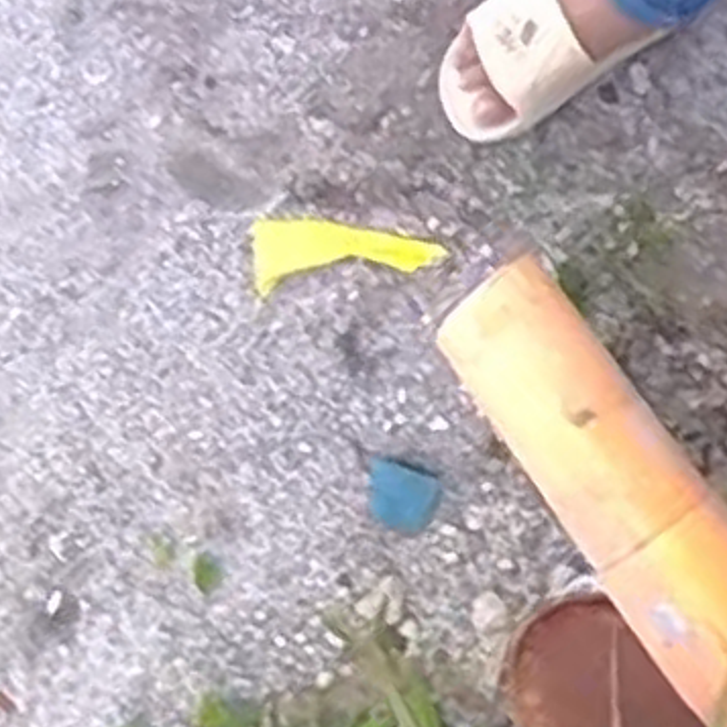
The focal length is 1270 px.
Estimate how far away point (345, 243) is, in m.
1.121
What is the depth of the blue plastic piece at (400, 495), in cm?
106.0
